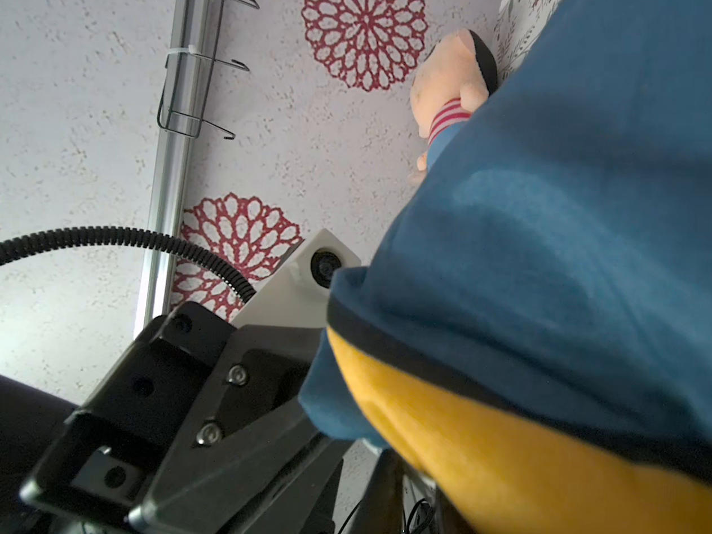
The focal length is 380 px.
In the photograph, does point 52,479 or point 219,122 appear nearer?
point 52,479

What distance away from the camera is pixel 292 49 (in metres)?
0.51

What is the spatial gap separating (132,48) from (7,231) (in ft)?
0.86

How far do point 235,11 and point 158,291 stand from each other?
1.138 ft

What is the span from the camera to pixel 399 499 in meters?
0.08

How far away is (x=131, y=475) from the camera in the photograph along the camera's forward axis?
132mm

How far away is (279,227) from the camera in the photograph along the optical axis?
56.7cm

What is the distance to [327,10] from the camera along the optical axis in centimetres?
50.5

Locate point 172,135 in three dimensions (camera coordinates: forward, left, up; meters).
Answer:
(0.506, 0.219, 0.151)

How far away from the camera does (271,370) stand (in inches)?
5.73

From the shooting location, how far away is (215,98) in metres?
0.52

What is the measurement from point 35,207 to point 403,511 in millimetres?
626

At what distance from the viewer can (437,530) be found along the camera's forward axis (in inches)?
2.62

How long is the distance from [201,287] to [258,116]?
23.3 cm

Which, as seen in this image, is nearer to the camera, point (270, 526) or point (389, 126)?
point (270, 526)

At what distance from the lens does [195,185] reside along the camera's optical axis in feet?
1.79

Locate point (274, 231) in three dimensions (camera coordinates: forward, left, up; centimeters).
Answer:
(56.7, 11.0, 4.8)

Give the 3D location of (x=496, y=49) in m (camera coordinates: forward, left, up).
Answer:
(0.447, -0.178, 0.256)

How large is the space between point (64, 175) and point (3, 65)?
0.12m

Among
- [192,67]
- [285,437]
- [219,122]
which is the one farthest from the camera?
[219,122]

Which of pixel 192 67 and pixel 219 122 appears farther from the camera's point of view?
pixel 219 122

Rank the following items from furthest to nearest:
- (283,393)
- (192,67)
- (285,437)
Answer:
(192,67) → (283,393) → (285,437)

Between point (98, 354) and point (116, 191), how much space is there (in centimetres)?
21.5
